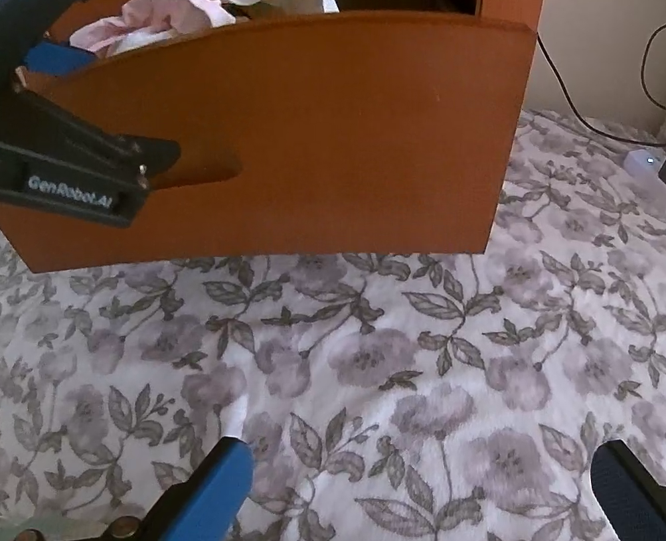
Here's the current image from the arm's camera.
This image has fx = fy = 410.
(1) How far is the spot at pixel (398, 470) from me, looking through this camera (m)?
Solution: 0.278 m
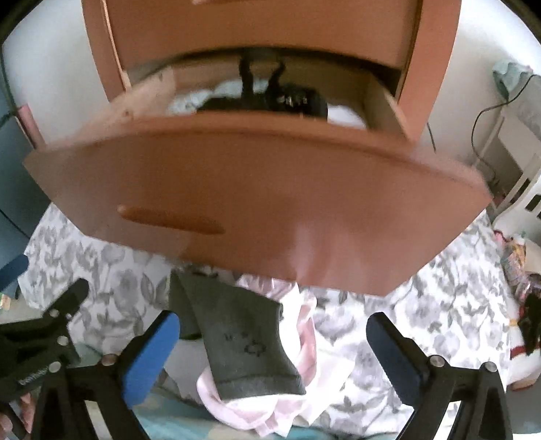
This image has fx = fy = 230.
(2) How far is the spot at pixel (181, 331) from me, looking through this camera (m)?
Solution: 0.184 m
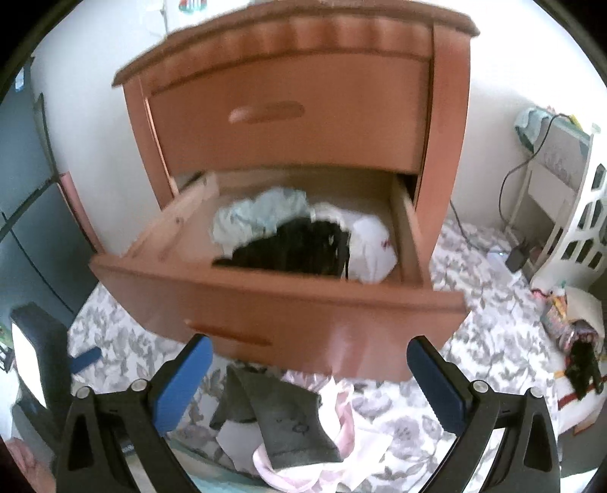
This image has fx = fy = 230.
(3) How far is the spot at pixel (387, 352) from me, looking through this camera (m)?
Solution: 0.175 m
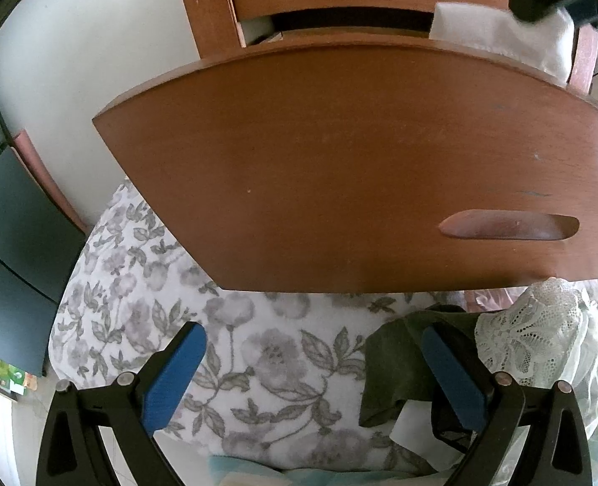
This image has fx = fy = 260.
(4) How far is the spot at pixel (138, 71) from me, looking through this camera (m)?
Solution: 0.532 m
